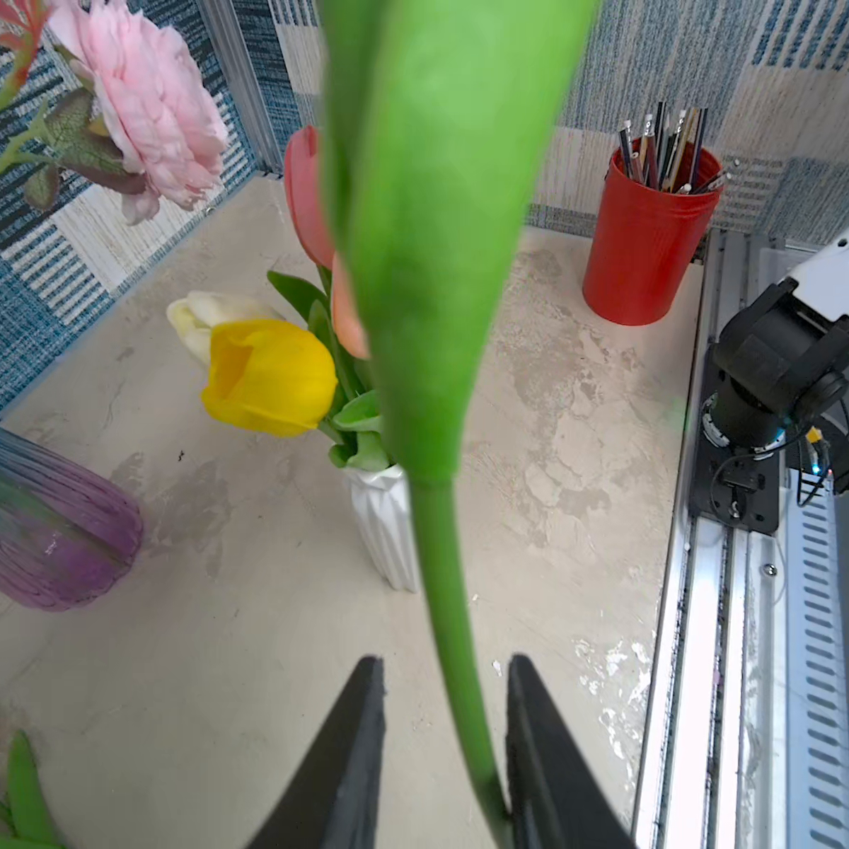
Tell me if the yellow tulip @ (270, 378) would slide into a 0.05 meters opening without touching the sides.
yes

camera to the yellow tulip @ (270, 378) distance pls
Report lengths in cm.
13.4

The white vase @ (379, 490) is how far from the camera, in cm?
27.8

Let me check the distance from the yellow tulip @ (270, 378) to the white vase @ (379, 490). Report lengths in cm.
15.3

